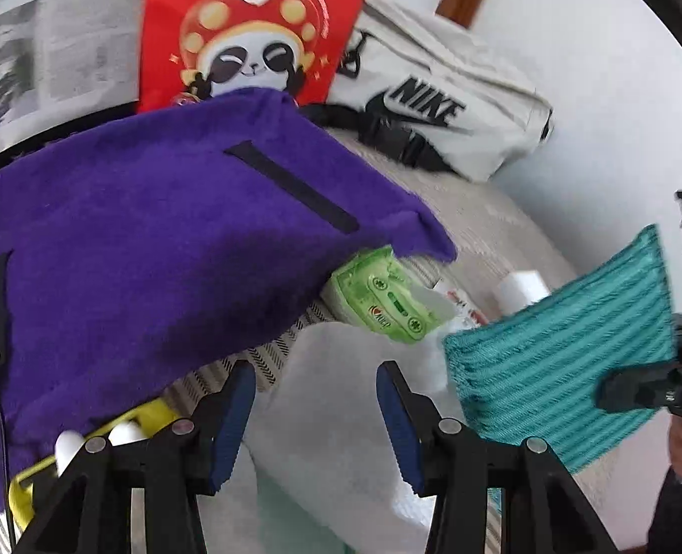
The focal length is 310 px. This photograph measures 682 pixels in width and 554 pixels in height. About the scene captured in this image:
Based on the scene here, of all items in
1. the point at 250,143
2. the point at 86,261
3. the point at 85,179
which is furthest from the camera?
the point at 250,143

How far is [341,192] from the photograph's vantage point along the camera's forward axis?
25.2 cm

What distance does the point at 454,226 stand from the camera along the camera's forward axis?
303 mm

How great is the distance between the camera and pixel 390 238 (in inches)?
7.95

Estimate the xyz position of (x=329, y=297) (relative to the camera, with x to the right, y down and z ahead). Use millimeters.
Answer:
(-6, 12, 175)

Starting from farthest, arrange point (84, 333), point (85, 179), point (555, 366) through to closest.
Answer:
point (85, 179), point (84, 333), point (555, 366)

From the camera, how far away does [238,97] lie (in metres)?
0.251

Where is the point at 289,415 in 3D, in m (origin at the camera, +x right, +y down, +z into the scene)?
(-0.024, 0.066, 0.135)

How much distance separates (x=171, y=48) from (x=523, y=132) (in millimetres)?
426

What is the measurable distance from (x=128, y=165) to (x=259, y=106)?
0.458 feet

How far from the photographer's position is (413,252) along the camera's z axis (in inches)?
9.47

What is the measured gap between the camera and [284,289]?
5.82 inches

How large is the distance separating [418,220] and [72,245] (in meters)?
0.245

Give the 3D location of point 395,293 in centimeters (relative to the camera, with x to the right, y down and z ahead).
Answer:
(3.2, 1.0, 18.2)

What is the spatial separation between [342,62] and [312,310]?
30.6 cm

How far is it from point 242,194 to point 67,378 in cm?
17.5

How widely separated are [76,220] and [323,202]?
193 mm

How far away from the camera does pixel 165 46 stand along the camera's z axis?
0.177 metres

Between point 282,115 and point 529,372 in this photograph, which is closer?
point 529,372

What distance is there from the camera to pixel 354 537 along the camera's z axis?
10.9cm

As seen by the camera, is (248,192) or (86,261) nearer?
(86,261)

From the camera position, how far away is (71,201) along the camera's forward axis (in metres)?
0.157

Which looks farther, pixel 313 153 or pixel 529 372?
pixel 313 153
